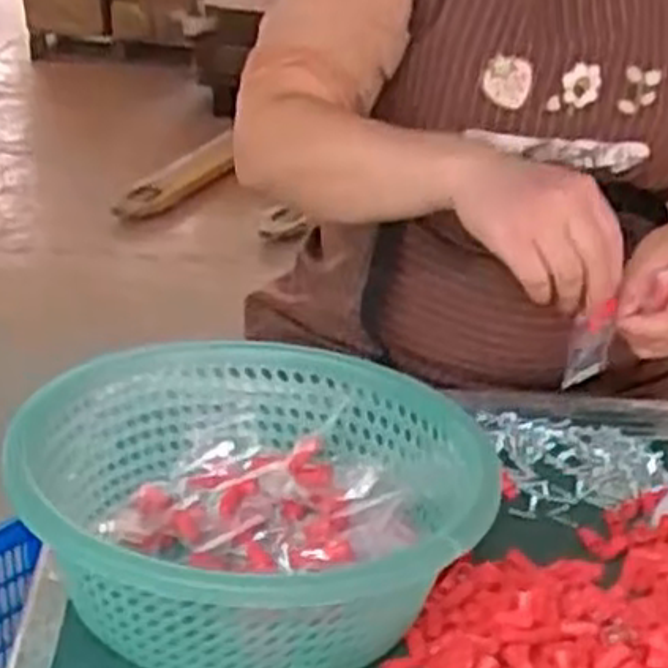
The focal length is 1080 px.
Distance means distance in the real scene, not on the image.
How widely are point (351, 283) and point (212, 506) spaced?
46.6cm

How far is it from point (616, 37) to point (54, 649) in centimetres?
68.7

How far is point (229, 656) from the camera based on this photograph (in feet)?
1.76

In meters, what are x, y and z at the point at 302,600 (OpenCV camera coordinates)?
(-0.015, 0.125, 0.496)

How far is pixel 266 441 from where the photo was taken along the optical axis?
0.75 metres

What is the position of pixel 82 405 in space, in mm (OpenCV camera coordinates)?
(-162, 46, 687)

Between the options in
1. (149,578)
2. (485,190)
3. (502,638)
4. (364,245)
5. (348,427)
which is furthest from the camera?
(364,245)

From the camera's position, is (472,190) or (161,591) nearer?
(161,591)

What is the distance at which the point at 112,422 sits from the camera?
705 mm

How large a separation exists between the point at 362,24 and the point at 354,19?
1.2 cm

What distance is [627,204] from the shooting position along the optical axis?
1.09 m

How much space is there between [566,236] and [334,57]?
0.27 m

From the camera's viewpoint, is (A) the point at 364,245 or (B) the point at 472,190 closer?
(B) the point at 472,190

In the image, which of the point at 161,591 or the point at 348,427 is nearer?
the point at 161,591

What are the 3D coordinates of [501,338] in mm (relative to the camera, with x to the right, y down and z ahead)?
(151, 7, 1010)

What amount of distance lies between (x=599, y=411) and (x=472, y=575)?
33.2 cm

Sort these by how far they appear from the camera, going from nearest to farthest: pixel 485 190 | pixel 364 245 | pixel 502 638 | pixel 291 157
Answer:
pixel 502 638 → pixel 485 190 → pixel 291 157 → pixel 364 245

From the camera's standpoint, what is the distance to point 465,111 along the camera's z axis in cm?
101.7

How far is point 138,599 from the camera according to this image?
526 mm

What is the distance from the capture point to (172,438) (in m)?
0.73

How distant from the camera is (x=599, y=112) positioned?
99.3 cm

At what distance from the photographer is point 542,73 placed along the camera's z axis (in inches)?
38.46

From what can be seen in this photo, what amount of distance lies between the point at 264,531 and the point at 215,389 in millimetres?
125
